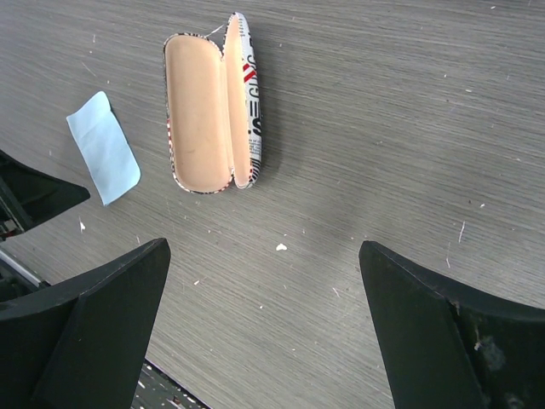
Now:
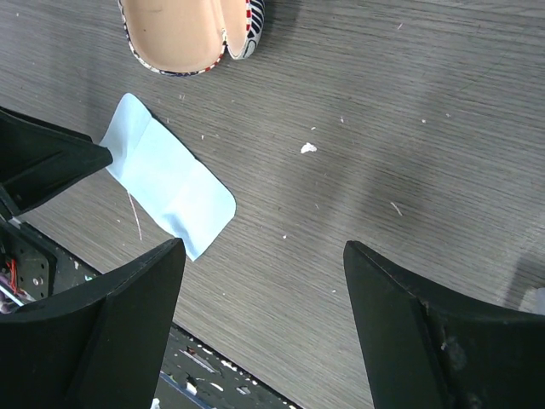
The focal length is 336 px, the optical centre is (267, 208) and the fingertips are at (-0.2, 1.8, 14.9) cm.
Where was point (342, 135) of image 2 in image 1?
[303, 241]
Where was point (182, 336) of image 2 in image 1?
[171, 386]
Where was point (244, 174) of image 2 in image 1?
[236, 260]
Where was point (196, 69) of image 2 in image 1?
[212, 190]
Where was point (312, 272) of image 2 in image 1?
[278, 334]
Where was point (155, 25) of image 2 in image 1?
[189, 160]
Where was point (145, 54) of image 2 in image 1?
[181, 179]
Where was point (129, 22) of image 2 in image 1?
[174, 159]
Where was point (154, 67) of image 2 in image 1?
[186, 188]
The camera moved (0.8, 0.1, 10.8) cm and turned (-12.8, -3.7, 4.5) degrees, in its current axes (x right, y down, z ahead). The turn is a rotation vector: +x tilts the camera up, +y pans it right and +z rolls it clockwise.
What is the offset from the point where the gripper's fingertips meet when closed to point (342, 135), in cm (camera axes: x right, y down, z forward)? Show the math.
Match in image 1: (303, 241)
Lens distortion: small
With the camera's turn undone = (303, 241) rotated by (12.8, 3.7, -4.5) degrees = (325, 162)
Shift in y = 162 − 135 = 27 px
Pixels from centre = 162 − 208 = -46 px
Depth = (focal length × move down − pixels from centre × move ahead) / shift = (336 × 0.1 − (-46) × 10.8) / 27 = (33.6 − (-496.8)) / 27 = 530.4 / 27 = 19.6 cm
Right of the camera = (x − centre x) × depth / focal length = (342 − 267) × 19.6 / 336 = 4.4 cm
Down from the camera = (y − centre y) × depth / focal length = (135 − 208) × 19.6 / 336 = -4.3 cm
From the fingertips = (right, down, depth) − fingertips = (4.4, -4.3, 19.6) − (-0.2, 1.8, 14.9) = (4.6, -6.1, 4.7) cm
Between the fingers? no
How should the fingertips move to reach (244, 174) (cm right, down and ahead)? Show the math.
Match in image 1: (236, 260)
Lens distortion: small
With the camera's turn undone = (236, 260) rotated by (12.8, 3.7, -4.5) degrees = (259, 186)
Shift in x = 259 − 244 = 15 px
Pixels from centre = 259 − 267 = -8 px
Depth = (focal length × move right − pixels from centre × move ahead) / shift = (336 × 0.8 − (-8) × 10.8) / 15 = (268.8 − (-86.4)) / 15 = 355.2 / 15 = 23.7 cm
Right of the camera = (x − centre x) × depth / focal length = (244 − 267) × 23.7 / 336 = -1.6 cm
Down from the camera = (y − centre y) × depth / focal length = (174 − 208) × 23.7 / 336 = -2.4 cm
From the fingertips = (right, down, depth) − fingertips = (-1.6, -2.4, 23.7) − (-0.2, 1.8, 14.9) = (-1.4, -4.2, 8.8) cm
Between the fingers? no
